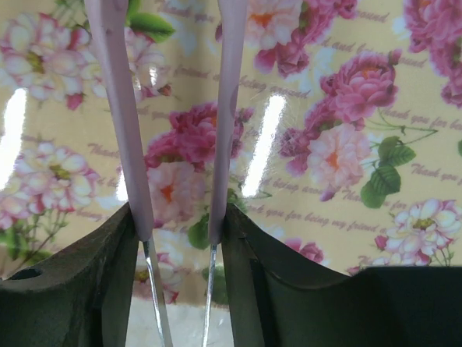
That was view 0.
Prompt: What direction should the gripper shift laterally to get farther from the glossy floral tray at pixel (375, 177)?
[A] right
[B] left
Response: B

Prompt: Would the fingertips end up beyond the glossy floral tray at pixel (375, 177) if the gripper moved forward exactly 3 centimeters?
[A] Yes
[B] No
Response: A

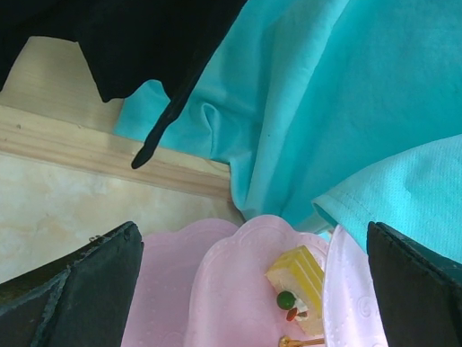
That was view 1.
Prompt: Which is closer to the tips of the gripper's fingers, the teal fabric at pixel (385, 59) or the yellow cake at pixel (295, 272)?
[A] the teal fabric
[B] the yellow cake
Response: B

